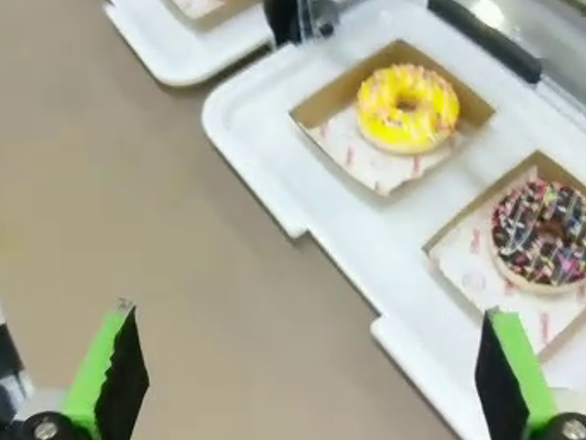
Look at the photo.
**Question:** How wide is the yellow donut at column 406, row 107, so I know how far to open the claw in inches? Round it. Say it as you would aloud.
**Answer:** Four inches.

**Question:** Camera-to-yellow donut at column 406, row 107 range in inches? Round it. Say it as you would aloud.
**Answer:** Twenty-two inches.

